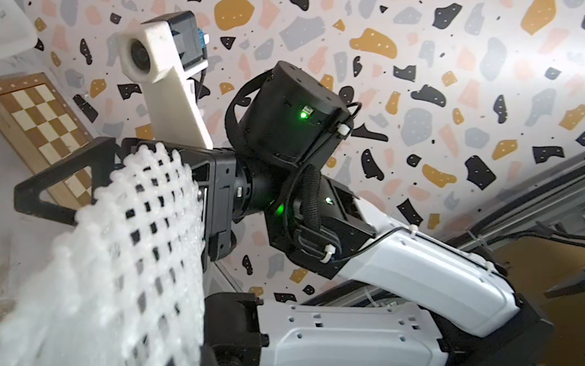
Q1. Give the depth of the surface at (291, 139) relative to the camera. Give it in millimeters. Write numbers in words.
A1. two hundred eighty-two millimetres

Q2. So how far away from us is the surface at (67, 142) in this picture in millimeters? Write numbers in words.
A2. four hundred fifty-six millimetres

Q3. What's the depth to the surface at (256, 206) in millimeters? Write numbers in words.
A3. three hundred seven millimetres

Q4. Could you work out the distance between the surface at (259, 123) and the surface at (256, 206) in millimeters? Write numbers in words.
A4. sixty-three millimetres

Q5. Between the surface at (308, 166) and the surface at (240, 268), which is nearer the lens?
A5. the surface at (308, 166)

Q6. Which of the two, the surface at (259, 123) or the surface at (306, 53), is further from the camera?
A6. the surface at (306, 53)

